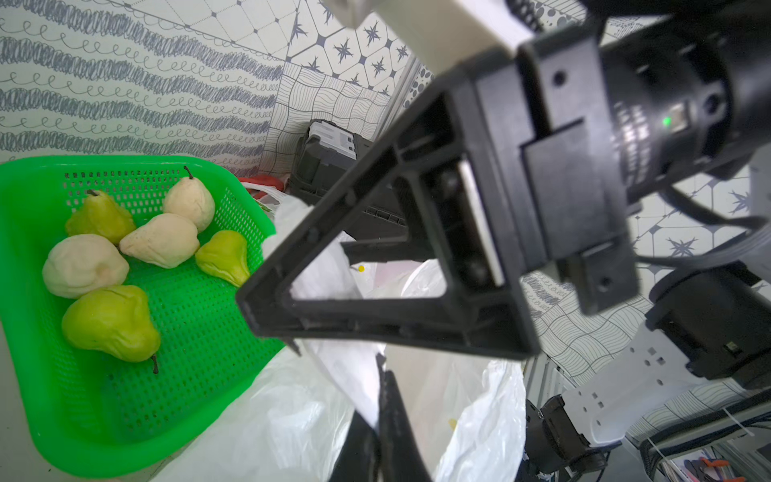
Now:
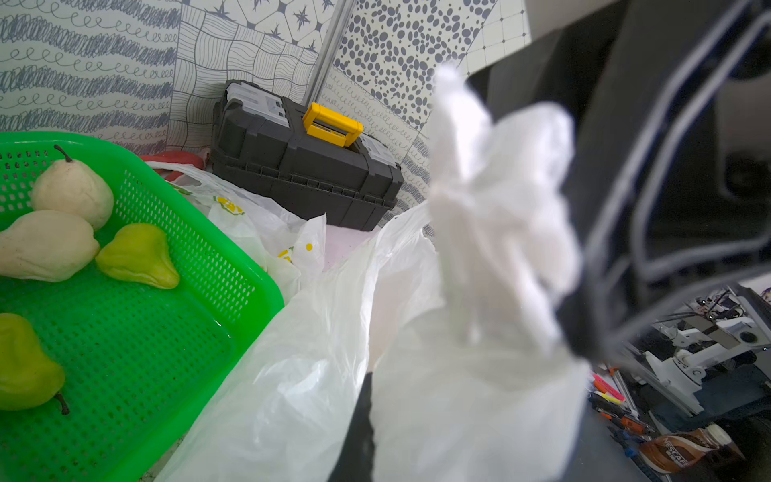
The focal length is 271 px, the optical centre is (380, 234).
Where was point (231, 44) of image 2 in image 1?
[318, 90]
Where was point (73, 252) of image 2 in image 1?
[181, 247]
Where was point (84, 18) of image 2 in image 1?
[217, 76]
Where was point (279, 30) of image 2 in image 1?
[358, 78]
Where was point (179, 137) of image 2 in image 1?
[269, 164]
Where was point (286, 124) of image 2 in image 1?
[353, 157]
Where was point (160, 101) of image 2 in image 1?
[259, 135]
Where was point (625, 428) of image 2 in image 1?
out of view
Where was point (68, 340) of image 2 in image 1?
[167, 315]
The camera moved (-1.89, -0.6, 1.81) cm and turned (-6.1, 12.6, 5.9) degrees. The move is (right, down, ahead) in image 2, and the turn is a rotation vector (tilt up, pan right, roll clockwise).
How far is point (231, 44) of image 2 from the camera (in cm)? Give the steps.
Match in image 1: (318, 90)
Lens distortion: small, but non-square pixels can throw off triangulation
Depth: about 53.7 cm
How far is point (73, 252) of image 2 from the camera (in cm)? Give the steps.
Match in image 1: (181, 247)
Lens distortion: small
With the camera's turn undone = (181, 247) rotated by (6.1, -12.6, -5.9) degrees = (72, 246)
Shift in y = 246 - 252 = -6 px, too small to triangulate
Depth: about 29.5 cm
